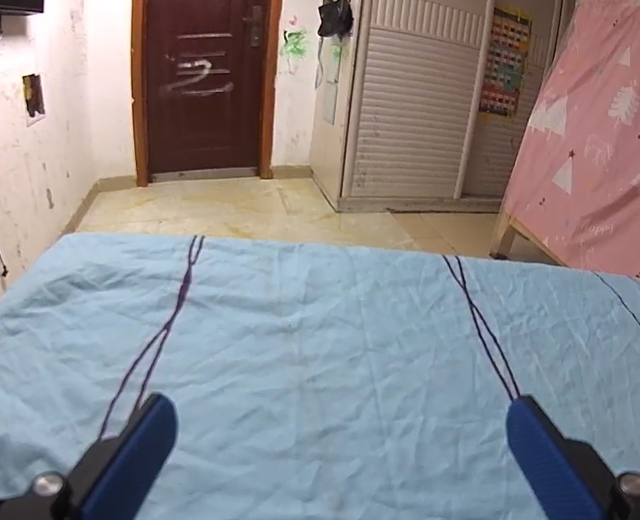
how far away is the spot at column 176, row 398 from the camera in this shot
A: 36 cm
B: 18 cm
B
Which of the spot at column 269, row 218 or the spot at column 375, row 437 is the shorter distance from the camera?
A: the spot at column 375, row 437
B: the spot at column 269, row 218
A
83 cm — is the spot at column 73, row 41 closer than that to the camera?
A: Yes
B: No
B
